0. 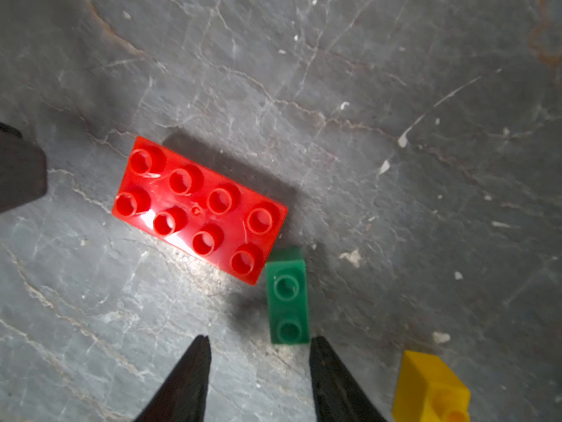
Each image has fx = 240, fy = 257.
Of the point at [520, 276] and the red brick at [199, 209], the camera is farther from the point at [520, 276].
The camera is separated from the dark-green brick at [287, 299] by 0.09 metres.
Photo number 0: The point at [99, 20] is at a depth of 0.10 metres.
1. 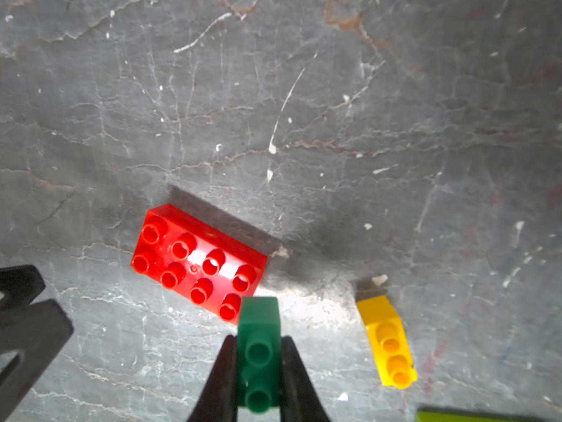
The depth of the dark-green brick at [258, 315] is 0.09 metres.
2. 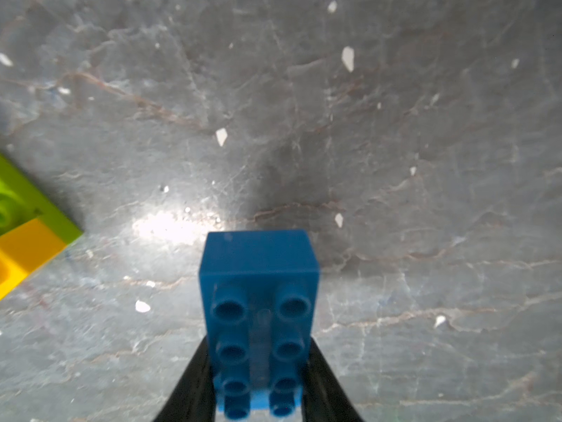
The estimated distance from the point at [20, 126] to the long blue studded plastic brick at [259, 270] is 0.11 metres.
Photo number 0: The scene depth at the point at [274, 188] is 0.11 metres.
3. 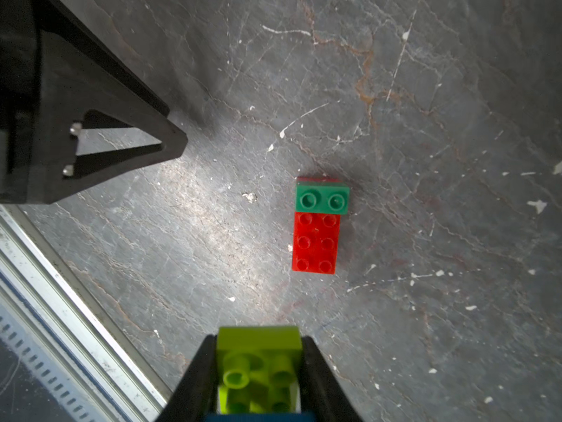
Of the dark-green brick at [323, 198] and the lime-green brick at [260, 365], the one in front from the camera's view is the lime-green brick.
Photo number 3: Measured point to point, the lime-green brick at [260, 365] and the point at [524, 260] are 0.21 metres apart.
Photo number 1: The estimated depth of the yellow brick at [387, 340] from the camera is 0.11 metres.
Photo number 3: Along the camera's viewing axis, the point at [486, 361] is 0.20 metres out.
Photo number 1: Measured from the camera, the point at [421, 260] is 0.12 metres away.
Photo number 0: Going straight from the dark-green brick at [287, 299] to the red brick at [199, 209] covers 0.05 metres.
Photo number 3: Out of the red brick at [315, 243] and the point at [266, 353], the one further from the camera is the red brick at [315, 243].
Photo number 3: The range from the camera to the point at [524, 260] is 0.18 metres.
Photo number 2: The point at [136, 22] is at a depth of 0.07 metres.
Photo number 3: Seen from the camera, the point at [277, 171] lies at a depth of 0.18 metres.
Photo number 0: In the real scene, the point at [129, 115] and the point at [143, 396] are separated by 0.13 metres, point to point.
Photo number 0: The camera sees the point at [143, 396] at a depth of 0.12 metres.
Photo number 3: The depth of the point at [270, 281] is 0.20 metres.
